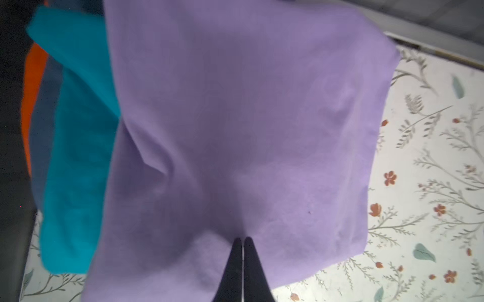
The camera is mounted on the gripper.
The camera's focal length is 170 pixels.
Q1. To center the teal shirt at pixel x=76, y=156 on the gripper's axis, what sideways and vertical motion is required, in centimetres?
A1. Left: 10.9 centimetres, up: 3.4 centimetres.

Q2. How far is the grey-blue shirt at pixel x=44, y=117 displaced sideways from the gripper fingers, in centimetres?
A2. Left: 15.6 centimetres.

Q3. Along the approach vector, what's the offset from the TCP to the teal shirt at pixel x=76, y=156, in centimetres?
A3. Approx. 3.9 centimetres.

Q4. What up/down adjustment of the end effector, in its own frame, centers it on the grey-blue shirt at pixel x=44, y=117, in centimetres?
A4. Up: 4.9 centimetres.

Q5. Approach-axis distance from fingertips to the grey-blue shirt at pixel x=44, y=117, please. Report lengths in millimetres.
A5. Approx. 72 millimetres.

